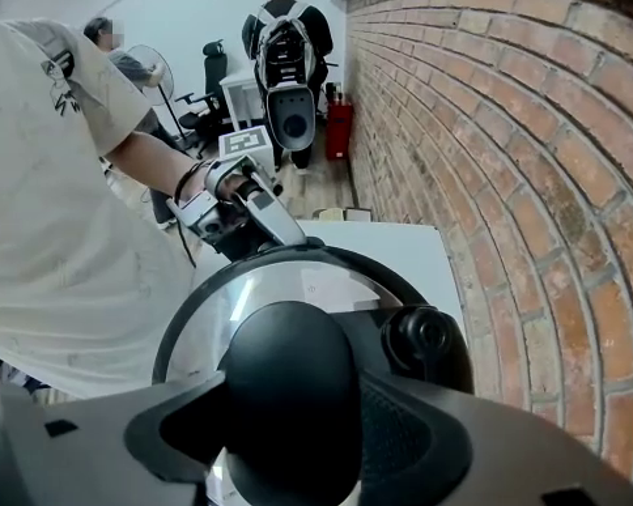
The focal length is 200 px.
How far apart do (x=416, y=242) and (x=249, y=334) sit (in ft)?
1.490

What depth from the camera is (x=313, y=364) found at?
0.089m

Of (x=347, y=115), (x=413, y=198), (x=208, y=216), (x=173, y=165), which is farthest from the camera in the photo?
(x=347, y=115)

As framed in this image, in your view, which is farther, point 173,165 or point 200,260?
point 200,260

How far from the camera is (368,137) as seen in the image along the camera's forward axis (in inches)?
44.45

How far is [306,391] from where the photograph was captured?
8.3 centimetres

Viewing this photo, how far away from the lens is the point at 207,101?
164.3cm

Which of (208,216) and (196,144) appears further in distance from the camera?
(196,144)

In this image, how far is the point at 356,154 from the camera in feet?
4.795

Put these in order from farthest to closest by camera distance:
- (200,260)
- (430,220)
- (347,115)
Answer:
(347,115), (430,220), (200,260)

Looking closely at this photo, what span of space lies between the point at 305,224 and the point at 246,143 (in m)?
0.272

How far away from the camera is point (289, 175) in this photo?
1752 millimetres

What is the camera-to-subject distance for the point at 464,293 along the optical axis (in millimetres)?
363

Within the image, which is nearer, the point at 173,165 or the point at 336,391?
the point at 336,391

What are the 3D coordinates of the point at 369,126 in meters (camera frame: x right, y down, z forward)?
(0.320, -0.750, 1.082)

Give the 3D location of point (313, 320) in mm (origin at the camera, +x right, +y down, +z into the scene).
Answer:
(-1, 35, 100)

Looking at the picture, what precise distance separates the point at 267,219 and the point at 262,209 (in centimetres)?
1.1

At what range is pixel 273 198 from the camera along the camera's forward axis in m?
0.194

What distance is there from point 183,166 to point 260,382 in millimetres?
305

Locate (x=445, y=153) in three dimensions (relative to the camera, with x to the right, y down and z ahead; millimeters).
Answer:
(321, -251, 436)

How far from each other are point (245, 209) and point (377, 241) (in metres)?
0.327

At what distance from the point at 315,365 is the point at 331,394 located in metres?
0.017

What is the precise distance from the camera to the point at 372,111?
1.013 m
